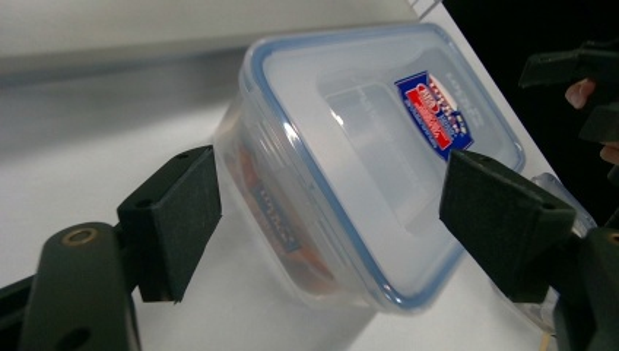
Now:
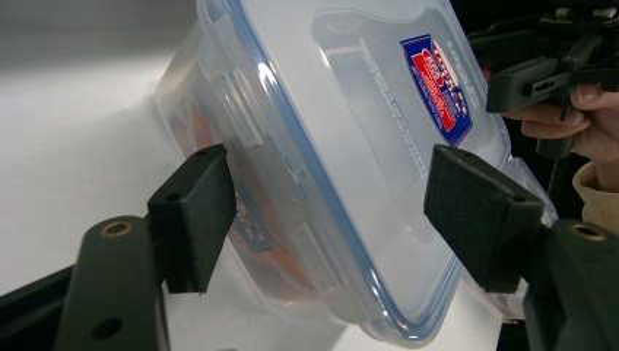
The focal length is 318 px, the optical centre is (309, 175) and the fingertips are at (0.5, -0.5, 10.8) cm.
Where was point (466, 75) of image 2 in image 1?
[468, 99]
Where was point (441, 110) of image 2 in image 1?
[436, 132]
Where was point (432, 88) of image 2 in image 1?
[427, 115]
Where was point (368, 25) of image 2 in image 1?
[365, 75]
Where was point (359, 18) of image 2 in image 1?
[357, 71]
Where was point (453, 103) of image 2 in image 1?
[450, 125]
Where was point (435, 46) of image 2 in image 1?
[432, 79]
